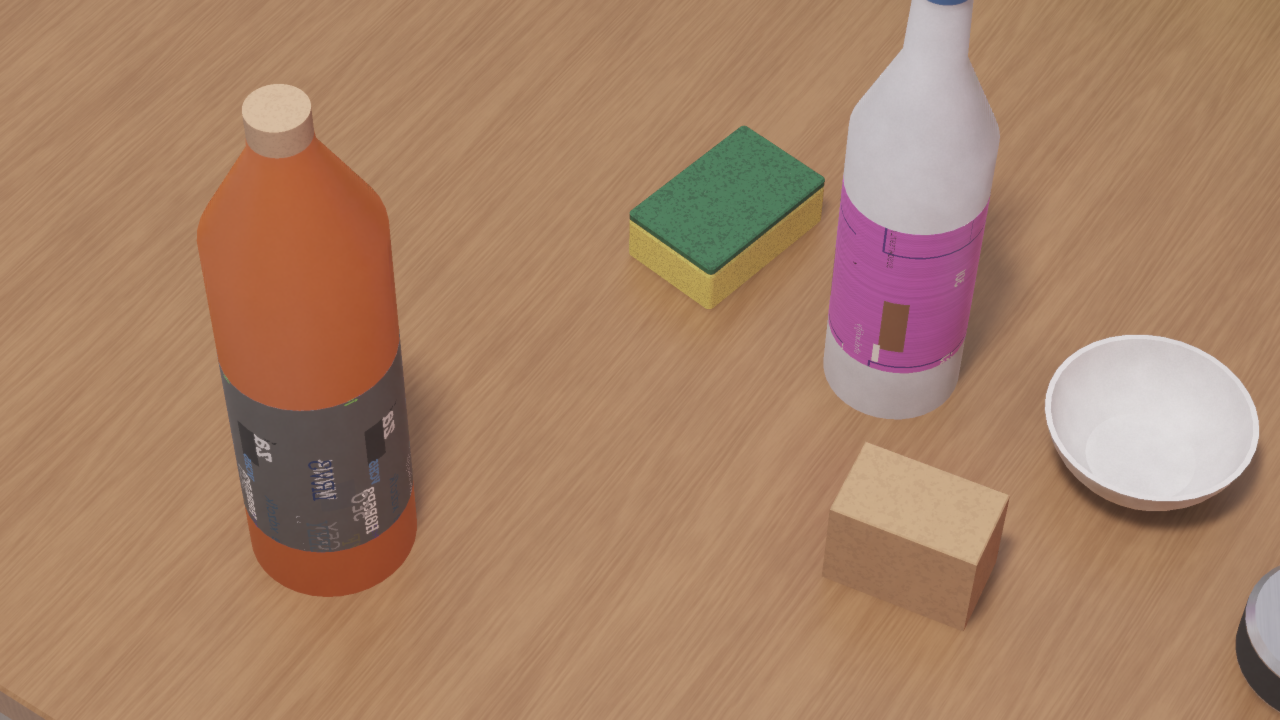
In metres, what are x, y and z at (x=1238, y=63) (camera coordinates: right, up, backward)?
(0.374, 0.185, -1.569)

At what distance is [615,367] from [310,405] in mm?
265

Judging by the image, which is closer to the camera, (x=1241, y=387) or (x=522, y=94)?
(x=1241, y=387)

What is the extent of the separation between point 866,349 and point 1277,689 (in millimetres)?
276

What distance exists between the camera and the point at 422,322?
1424 mm

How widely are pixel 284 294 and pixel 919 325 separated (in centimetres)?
36.6

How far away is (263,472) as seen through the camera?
1.233 metres

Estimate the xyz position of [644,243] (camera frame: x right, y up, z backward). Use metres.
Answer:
(0.003, 0.067, -1.438)

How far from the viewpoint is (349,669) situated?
1276mm

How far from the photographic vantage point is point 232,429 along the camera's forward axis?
1.236m

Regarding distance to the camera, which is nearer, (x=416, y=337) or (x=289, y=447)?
(x=289, y=447)

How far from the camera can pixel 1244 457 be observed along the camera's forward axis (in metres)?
1.323

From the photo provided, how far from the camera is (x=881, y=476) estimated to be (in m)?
1.283

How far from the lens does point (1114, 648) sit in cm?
129.0

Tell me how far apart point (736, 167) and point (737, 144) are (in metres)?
0.019

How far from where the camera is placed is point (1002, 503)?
1.273m
